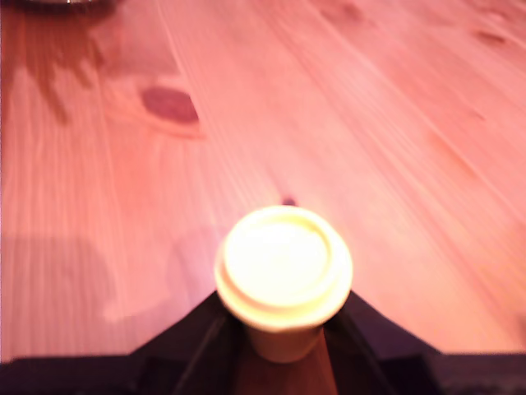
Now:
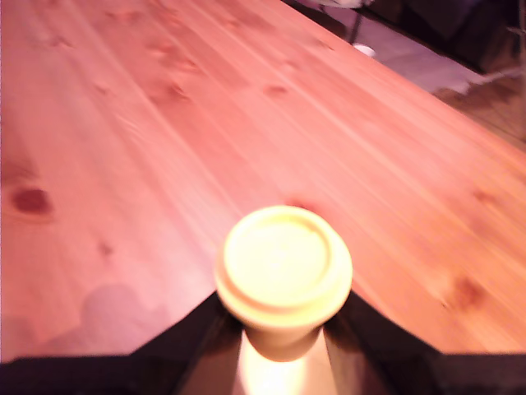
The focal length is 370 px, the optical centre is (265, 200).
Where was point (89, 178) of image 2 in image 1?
[250, 90]
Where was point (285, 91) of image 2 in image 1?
[502, 41]
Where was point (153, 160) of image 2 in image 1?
[337, 85]
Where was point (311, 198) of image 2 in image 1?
out of view
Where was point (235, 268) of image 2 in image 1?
moved
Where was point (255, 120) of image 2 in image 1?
[472, 65]
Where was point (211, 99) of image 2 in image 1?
[404, 29]
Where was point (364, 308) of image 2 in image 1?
on the gripper
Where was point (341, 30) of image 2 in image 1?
hidden
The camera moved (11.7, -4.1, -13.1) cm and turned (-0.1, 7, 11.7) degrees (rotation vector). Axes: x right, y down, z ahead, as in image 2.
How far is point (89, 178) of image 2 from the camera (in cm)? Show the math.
Same point in image 1: (250, 90)
Lens distortion: small
With the camera's turn undone = (250, 90) rotated by (0.1, -7, -11.7) degrees = (182, 98)
Shift in x = 182 - 89 = 93 px
Pixels from centre = 182 - 265 = -83 px
Depth = (focal length · move right - pixels from centre · move ahead) / shift = (370 · 11.7 - (-83) · (-13.1)) / 93 = (4329 - 1087.3) / 93 = 3241.7 / 93 = 34.9 cm
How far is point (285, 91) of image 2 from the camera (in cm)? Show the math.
Same point in image 1: (502, 41)
Lens distortion: small
With the camera's turn undone = (502, 41) rotated by (0.1, -7, -11.7) degrees = (409, 12)
Shift in x = 409 - 285 = 124 px
Pixels from centre = 409 - 265 = 144 px
Depth = (focal length · move right - pixels from centre · move ahead) / shift = (370 · 11.7 - 144 · (-13.1)) / 124 = (4329 - (-1886.4)) / 124 = 6215.4 / 124 = 50.1 cm
